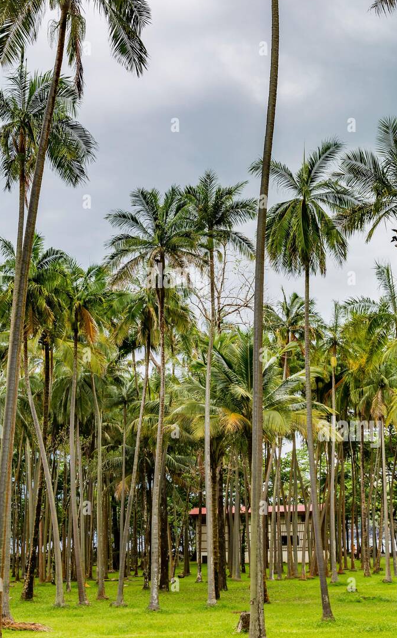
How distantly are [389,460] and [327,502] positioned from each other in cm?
973

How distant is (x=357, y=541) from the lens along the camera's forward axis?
73.1 metres

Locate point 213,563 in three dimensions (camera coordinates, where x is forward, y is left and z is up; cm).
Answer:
(2952, -61, -1022)

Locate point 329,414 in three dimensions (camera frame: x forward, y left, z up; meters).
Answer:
(42.86, -7.92, -5.78)

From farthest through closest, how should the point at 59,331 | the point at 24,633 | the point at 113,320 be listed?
the point at 113,320 → the point at 59,331 → the point at 24,633

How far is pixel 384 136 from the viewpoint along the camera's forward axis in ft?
68.5

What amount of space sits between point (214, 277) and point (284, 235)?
25.1 ft

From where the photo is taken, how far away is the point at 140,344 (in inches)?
1315

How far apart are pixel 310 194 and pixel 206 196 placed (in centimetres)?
630

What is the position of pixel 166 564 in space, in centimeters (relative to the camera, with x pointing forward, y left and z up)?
(3636, 168, -1268)

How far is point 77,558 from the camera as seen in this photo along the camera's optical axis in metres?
28.6

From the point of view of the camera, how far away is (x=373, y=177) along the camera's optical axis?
2098 centimetres

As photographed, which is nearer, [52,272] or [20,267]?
[20,267]

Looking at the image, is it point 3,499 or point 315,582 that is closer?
point 3,499

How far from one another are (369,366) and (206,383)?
7.06 meters

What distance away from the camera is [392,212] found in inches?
821

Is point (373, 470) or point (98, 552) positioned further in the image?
point (373, 470)

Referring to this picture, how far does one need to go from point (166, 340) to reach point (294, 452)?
12009 mm

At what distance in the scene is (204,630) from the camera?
794 inches

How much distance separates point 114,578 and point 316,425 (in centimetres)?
2763

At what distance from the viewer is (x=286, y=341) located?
126 ft

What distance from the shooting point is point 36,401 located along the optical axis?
40.8 metres

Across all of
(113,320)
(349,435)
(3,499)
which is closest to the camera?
(3,499)
